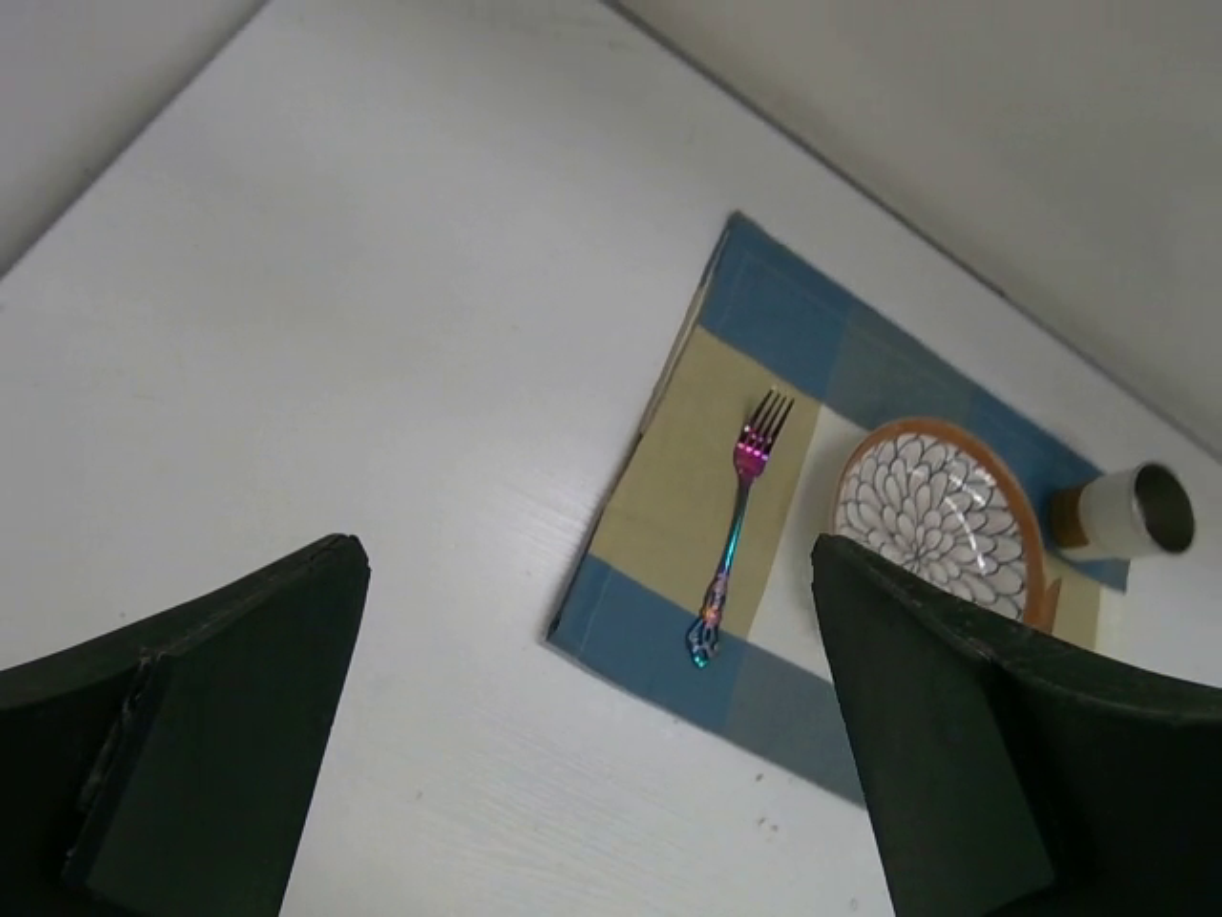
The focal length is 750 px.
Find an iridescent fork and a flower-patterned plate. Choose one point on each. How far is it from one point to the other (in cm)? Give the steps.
Iridescent fork: at (766, 421), depth ≈ 55.4 cm
Flower-patterned plate: at (927, 495), depth ≈ 58.9 cm
Gap across the image ≈ 14.6 cm
Depth gap = 58.9 − 55.4 = 3.5 cm
Distance = √(gap across the image² + depth gap²) = √(14.6² + 3.5²) = 15.0 cm
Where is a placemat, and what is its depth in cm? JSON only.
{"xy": [770, 319], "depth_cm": 58.2}
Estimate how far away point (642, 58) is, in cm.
60.3
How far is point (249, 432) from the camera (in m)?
0.423
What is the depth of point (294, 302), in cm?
45.1
